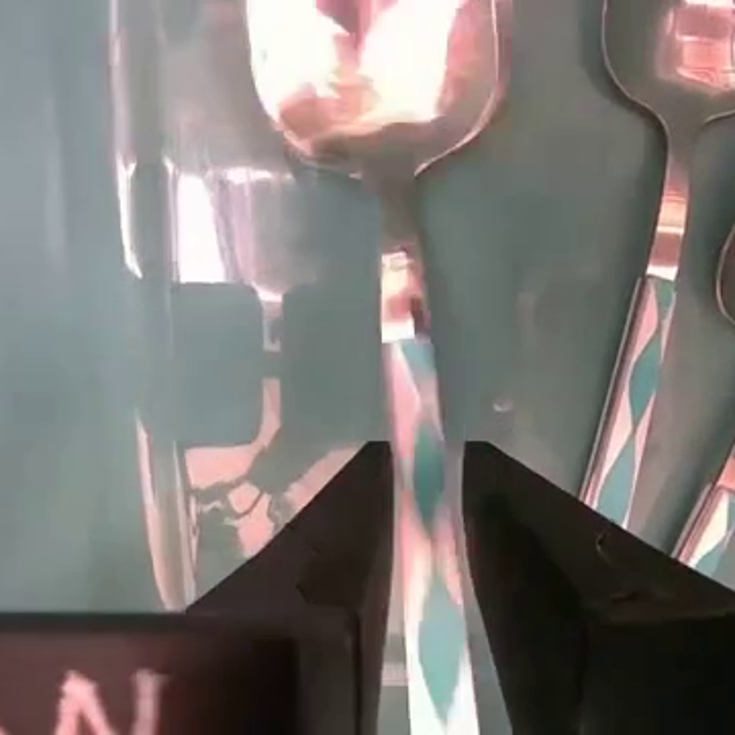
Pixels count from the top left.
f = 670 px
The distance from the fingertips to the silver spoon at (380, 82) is 6.7 cm.
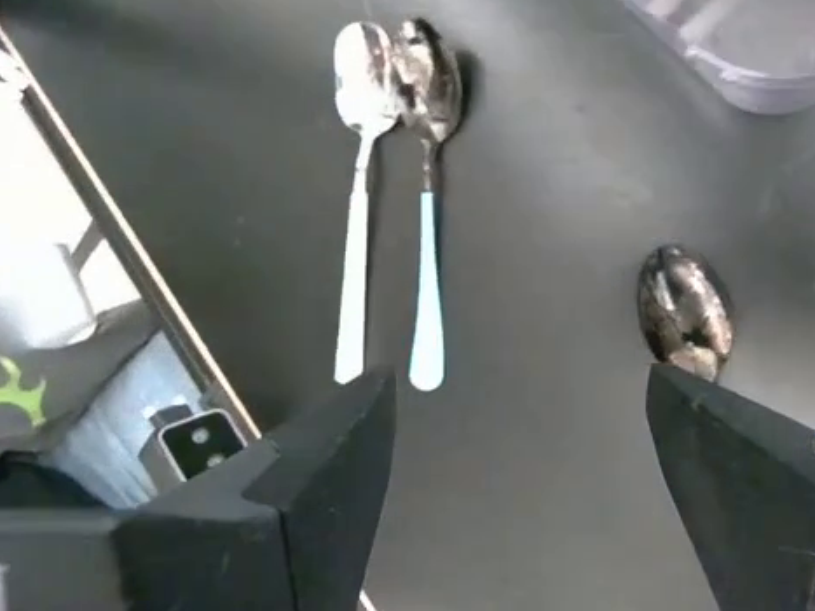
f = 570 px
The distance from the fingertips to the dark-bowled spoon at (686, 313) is 13.8 cm.
